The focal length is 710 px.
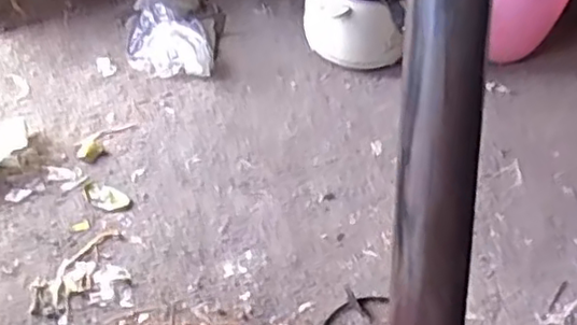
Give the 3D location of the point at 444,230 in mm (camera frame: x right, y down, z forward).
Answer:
(66, 30, 306)

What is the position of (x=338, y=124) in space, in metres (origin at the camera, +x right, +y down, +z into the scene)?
(0.101, -0.077, 1.474)

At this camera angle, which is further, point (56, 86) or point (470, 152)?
point (56, 86)

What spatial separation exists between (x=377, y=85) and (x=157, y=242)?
58.0 cm

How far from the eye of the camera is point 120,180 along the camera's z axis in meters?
1.36

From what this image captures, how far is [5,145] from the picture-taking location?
4.527 ft

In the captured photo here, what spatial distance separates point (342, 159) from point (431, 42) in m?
1.15

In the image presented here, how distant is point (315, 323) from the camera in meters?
1.21

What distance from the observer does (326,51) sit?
151.2 centimetres

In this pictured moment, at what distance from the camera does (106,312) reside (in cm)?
119.2

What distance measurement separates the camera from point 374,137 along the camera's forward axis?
148.4cm

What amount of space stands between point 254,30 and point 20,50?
517 mm

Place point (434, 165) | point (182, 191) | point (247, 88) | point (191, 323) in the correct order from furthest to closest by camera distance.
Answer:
1. point (247, 88)
2. point (182, 191)
3. point (191, 323)
4. point (434, 165)

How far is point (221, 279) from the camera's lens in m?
1.25

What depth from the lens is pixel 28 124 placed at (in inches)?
56.46

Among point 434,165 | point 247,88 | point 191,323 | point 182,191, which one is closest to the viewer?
point 434,165

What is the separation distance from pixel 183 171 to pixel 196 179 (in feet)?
0.11

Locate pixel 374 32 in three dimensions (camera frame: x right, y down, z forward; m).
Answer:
(0.171, -0.262, 1.479)

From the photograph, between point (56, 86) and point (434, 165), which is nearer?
point (434, 165)

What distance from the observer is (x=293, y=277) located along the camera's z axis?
4.133 ft

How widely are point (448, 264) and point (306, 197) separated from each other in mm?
1062

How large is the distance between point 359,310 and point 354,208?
8.55 inches
